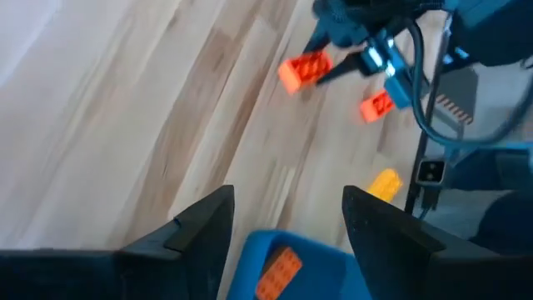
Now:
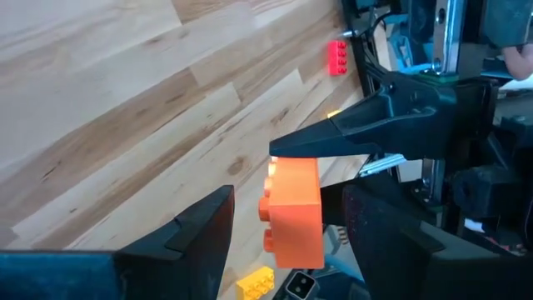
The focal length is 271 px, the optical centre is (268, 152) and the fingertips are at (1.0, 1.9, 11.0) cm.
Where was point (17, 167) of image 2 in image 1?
[145, 172]
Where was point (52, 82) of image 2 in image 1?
[126, 100]
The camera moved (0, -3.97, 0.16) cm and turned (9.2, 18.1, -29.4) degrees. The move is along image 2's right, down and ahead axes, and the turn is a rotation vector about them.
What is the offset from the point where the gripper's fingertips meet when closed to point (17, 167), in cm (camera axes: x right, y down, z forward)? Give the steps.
Match in image 1: (145, 172)
Lens distortion: small
Without the rotation = (145, 172) rotated by (-9.2, -18.1, 29.4) degrees = (18, 120)
Disparity in y = 120 - 167 = -47 px
Pixels from centre = 120 - 152 = -32 px
Depth = (focal length × move down - pixels from centre × move ahead) / disparity = (271 × (-3.97) - (-32) × 0.16) / (-47) = (-1075.87 - (-5.12)) / (-47) = -1070.75 / (-47) = 22.8 cm
Right of the camera ≈ -21.4 cm
Down from the camera ≈ 1.3 cm
Offset = (right, down, depth) - fingertips = (-21.4, 1.3, 22.8) - (1.0, 1.9, 11.0) = (-22.4, -0.6, 11.8) cm
Between the fingers? no
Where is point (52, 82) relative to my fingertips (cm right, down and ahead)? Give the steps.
Match in image 1: (126, 100)
Lens distortion: small
Without the rotation = (126, 100) rotated by (-9.2, -18.1, 29.4) degrees = (51, 38)
Disparity in y = 38 - 82 = -44 px
Pixels from centre = 38 - 152 = -114 px
Depth = (focal length × move down - pixels from centre × move ahead) / disparity = (271 × (-3.97) - (-114) × 0.16) / (-44) = (-1075.87 - (-18.24)) / (-44) = -1057.63 / (-44) = 24.0 cm
Right of the camera ≈ -19.4 cm
Down from the camera ≈ -6.4 cm
Offset = (right, down, depth) - fingertips = (-19.4, -6.4, 24.0) - (1.0, 1.9, 11.0) = (-20.4, -8.3, 13.0) cm
Between the fingers? no
